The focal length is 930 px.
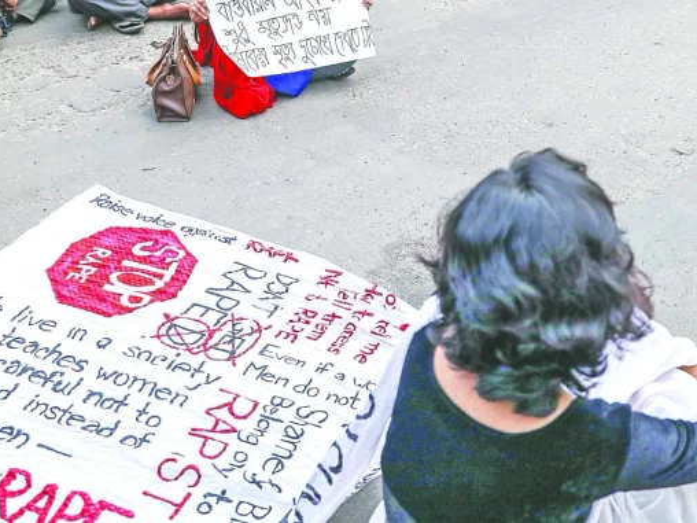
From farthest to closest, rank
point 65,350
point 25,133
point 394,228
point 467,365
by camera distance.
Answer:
point 25,133 → point 394,228 → point 65,350 → point 467,365

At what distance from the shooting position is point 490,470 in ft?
4.88

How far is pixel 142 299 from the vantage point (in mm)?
3145

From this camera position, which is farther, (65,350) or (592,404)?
(65,350)

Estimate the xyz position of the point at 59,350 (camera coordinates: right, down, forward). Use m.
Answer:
(-0.93, 0.29, 2.95)

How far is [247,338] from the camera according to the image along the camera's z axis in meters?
3.00

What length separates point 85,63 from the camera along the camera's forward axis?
490cm

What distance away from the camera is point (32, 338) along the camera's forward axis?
2996 millimetres

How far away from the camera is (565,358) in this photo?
143 cm

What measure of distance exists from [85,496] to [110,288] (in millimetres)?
901

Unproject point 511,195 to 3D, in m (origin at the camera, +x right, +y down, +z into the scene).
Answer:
(0.24, -0.10, 1.39)

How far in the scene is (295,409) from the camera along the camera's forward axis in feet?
9.01

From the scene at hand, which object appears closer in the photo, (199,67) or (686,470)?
(686,470)

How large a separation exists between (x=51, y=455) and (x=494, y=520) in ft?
4.92

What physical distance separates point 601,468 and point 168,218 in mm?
2390

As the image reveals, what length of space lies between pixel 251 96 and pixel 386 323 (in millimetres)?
1716

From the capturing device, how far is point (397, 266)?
3.40 metres

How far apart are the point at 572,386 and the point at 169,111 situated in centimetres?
318

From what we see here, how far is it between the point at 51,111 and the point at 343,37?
1.46m

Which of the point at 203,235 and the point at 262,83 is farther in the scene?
the point at 262,83

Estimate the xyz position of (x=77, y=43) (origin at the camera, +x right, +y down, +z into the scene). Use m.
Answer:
(-1.51, -1.22, 5.14)

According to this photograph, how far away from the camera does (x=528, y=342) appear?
55.5 inches

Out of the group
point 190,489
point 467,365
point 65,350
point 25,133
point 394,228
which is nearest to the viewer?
point 467,365
